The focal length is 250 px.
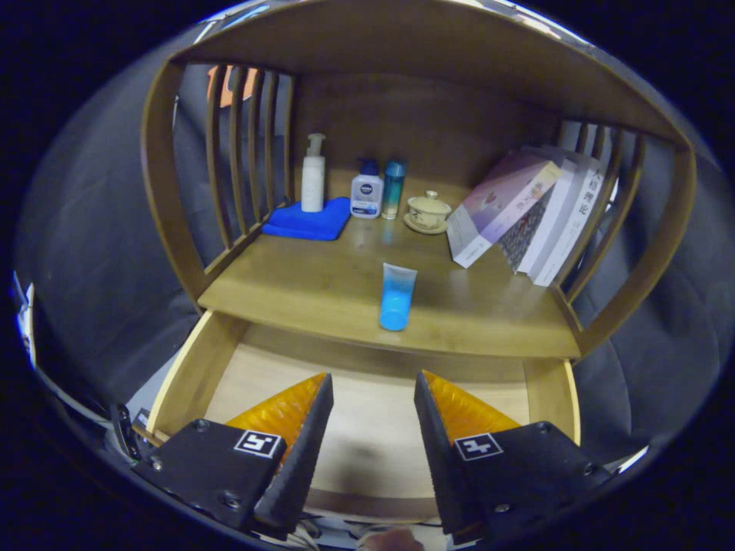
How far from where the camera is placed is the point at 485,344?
24.9 cm

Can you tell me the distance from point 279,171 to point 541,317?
21.08 inches

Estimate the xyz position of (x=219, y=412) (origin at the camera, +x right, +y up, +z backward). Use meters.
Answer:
(-0.212, -0.216, -0.242)

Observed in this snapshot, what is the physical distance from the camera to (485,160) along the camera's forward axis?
385mm

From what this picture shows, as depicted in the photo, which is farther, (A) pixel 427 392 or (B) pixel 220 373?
(B) pixel 220 373

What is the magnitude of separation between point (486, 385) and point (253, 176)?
529 millimetres

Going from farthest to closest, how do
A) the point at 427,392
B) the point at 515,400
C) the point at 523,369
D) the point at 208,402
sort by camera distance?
the point at 523,369, the point at 515,400, the point at 208,402, the point at 427,392

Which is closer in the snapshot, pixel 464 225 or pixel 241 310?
pixel 241 310

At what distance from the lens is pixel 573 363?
23.0cm

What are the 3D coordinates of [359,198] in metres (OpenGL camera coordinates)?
(-0.017, 0.168, -0.450)

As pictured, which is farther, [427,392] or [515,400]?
[515,400]

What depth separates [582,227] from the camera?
10.12 inches

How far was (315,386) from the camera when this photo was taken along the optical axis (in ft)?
0.409

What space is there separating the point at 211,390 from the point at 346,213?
1.407 ft

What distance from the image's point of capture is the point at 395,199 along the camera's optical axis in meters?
0.462

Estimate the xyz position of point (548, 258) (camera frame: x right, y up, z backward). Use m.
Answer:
(0.286, 0.033, -0.313)

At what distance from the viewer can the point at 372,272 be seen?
1.129ft

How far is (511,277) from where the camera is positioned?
36.0cm

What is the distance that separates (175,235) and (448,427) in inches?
12.00

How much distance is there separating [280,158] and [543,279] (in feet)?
1.773

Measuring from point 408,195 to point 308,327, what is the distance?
35.8cm

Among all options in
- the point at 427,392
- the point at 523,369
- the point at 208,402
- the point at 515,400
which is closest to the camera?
the point at 427,392

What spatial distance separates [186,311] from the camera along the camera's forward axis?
3.216 feet
